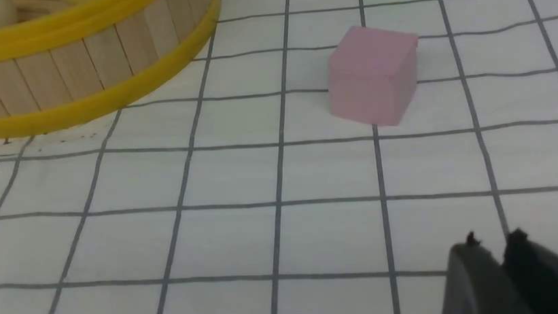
Query: I want to know how far the pink cube near x=374, y=75 is from the camera. Measure in centimeters. Say it as you would aloud.
Result: Twenty-nine centimetres.
Query: what depth is pixel x=316, y=170 at
Measure in centimeters. Say it as you would aloud.
Result: Thirty centimetres.
Query: please estimate depth for pixel x=317, y=189
Measure in centimeters. Say it as you would aloud.
Result: Twenty-nine centimetres.
Query: Distance of pixel x=266, y=175 from the lens? Measure in centimeters. Say it as you would aloud.
Result: Thirty centimetres.
Query: Is the separation between pixel x=102, y=302 and the camera under 10 centimetres?
Result: No.
Query: Which has the larger distance to the camera, pixel x=548, y=50 or pixel x=6, y=287?
Result: Pixel x=548, y=50.
Query: How far into the scene is pixel x=544, y=15, counting from the camera? Measure in centimeters. Say it as you would aloud.
Result: Thirty-six centimetres.
Query: How far off is the pink cube near x=374, y=75 from pixel x=544, y=15? Measure in centimeters. Say it as you would aloud.
Result: Thirteen centimetres.
